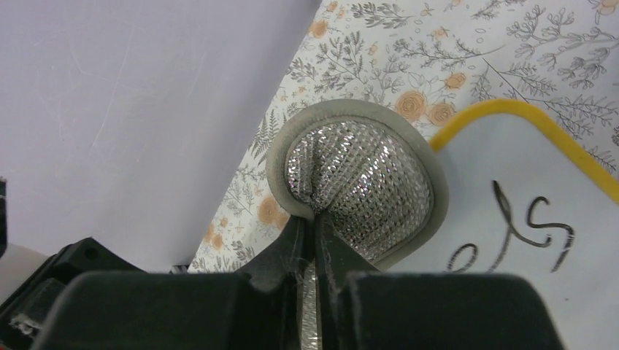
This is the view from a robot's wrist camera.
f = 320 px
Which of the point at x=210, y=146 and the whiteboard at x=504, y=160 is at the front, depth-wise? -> whiteboard at x=504, y=160
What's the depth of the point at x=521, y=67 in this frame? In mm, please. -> 305
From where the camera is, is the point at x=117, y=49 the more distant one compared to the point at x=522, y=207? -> yes
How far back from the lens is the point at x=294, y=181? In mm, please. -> 129
